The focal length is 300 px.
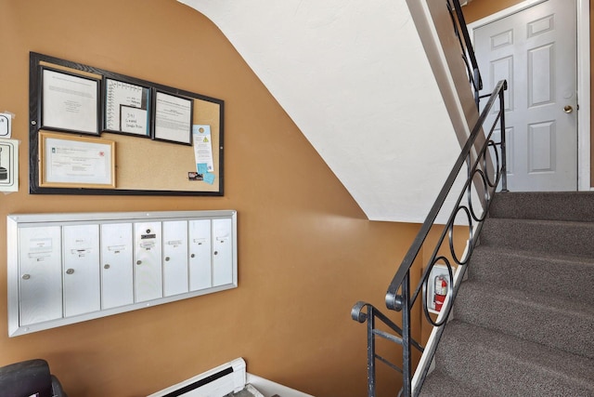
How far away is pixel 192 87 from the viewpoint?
1529mm

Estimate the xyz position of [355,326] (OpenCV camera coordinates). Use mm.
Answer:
(475, 1049, 2445)

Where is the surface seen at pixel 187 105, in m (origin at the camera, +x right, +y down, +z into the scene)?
(-0.55, -0.46, 1.49)

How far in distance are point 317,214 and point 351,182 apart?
0.39 m

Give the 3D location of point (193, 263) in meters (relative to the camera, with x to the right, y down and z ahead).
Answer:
(-0.52, 0.33, 1.50)

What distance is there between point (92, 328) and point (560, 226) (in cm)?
236

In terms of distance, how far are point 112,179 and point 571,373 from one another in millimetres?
1965

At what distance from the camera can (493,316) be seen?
4.87 ft

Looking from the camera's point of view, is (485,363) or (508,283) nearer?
(485,363)

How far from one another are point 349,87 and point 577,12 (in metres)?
2.34

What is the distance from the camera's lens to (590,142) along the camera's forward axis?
2377mm

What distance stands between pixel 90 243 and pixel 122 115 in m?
0.55

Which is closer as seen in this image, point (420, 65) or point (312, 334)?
point (420, 65)

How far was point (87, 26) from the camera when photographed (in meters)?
1.23

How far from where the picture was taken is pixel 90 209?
1.22 meters

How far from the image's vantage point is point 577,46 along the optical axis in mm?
2447

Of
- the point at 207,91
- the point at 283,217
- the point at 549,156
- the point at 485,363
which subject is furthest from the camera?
the point at 549,156

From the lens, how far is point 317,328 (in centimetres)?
217

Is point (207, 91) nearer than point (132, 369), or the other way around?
point (132, 369)

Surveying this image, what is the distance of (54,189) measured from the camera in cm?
114

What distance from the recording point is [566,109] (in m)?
2.49

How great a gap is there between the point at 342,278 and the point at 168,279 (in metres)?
1.38

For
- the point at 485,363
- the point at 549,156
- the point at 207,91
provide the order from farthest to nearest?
the point at 549,156 → the point at 207,91 → the point at 485,363
